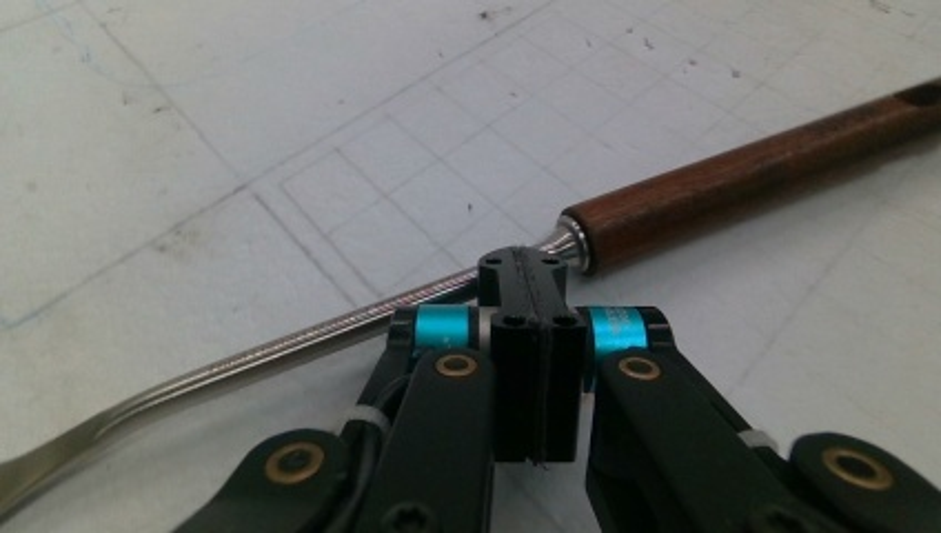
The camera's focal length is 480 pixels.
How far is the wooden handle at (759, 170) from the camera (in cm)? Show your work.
True size ≈ 1.6 cm
Edges: (750, 145), (770, 202)
Apparent size = sqrt((770 - 750)^2 + (202 - 145)^2) = 60 px
Distance = focal length * true size / apparent size = 480 * 1.6 / 60 = 12.8 cm
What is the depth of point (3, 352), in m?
0.109
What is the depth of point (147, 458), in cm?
9.7
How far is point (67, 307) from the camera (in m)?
0.115
